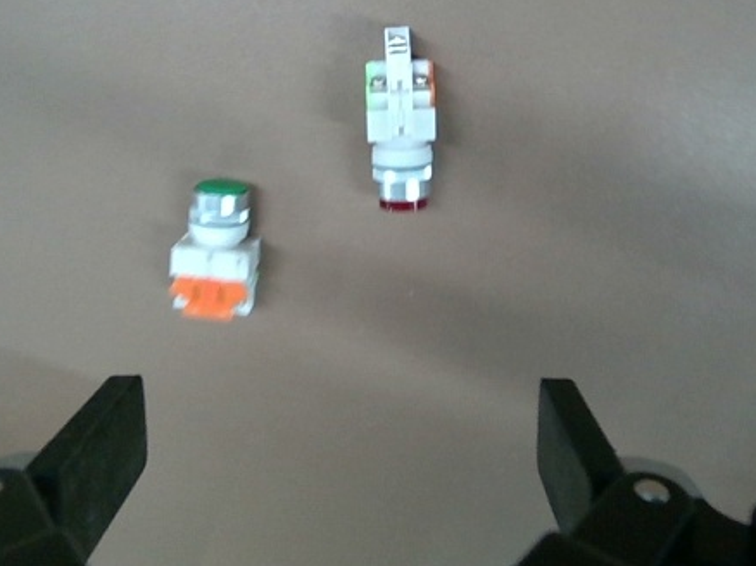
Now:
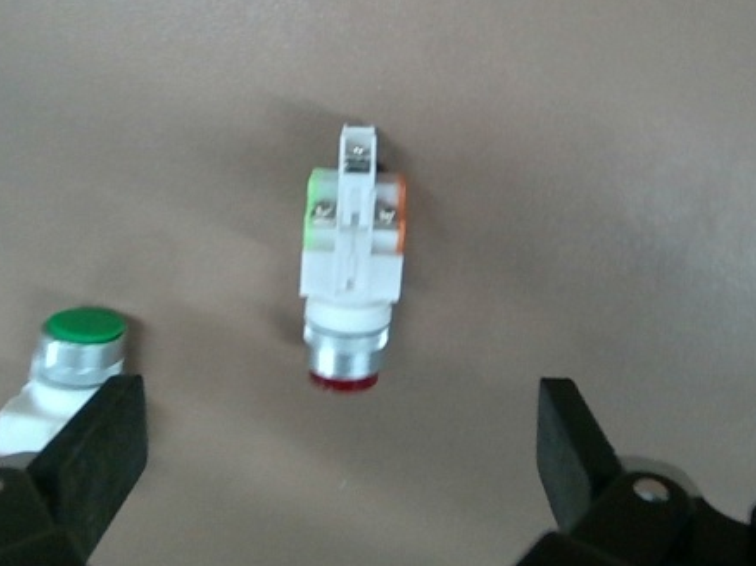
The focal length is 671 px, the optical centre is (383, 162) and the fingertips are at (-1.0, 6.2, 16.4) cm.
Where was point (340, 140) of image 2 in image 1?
[384, 36]
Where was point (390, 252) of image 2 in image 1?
[426, 106]
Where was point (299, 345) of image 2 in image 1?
[372, 189]
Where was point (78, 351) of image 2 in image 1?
[220, 200]
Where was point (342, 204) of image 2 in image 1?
[390, 75]
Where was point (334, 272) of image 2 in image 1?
[389, 123]
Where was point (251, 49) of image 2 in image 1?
out of view
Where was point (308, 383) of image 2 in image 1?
[379, 212]
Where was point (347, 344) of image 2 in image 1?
[403, 175]
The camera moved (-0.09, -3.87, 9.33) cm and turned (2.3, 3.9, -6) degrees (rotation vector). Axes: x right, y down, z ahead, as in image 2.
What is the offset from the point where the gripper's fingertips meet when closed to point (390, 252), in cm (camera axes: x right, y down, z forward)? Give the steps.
Match in image 1: (426, 106)
Lens distortion: small
Without the rotation = (426, 106) rotated by (-2.3, -3.9, 6) degrees = (384, 135)
Parallax in y = 135 − 252 = -117 px
Pixels from centre = 135 − 162 = -27 px
Depth = (focal length × move down − pixels from centre × move ahead) ÷ parallax = (671 × (-3.87) − (-27) × 9.33) ÷ (-117) = (-2596.77 − (-251.91)) ÷ (-117) = -2344.86 ÷ (-117) = 20.0 cm
Right of the camera = (x − centre x) × depth ÷ focal length = (390 − 383) × 20.0 ÷ 671 = 0.2 cm
Down from the camera = (y − centre y) × depth ÷ focal length = (252 − 162) × 20.0 ÷ 671 = 2.7 cm
From the fingertips = (right, down, depth) − fingertips = (0.2, 2.7, 20.0) − (-1.0, 6.2, 16.4) = (1.2, -3.5, 3.6) cm
Between the fingers? no
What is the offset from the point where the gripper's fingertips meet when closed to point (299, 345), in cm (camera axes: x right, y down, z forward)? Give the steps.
Match in image 1: (372, 189)
Lens distortion: small
Without the rotation = (372, 189) rotated by (-2.3, -3.9, 6) degrees = (322, 212)
Parallax in y = 212 − 345 = -133 px
Pixels from centre = 212 − 162 = 50 px
Depth = (focal length × move down − pixels from centre × move ahead) ÷ parallax = (671 × (-3.87) − 50 × 9.33) ÷ (-133) = (-2596.77 − 466.5) ÷ (-133) = -3063.27 ÷ (-133) = 23.0 cm
Right of the camera = (x − centre x) × depth ÷ focal length = (299 − 383) × 23.0 ÷ 671 = -2.9 cm
Down from the camera = (y − centre y) × depth ÷ focal length = (345 − 162) × 23.0 ÷ 671 = 6.3 cm
From the fingertips = (right, down, depth) − fingertips = (-2.9, 6.3, 23.0) − (-1.0, 6.2, 16.4) = (-1.9, 0.1, 6.6) cm
Between the fingers? no
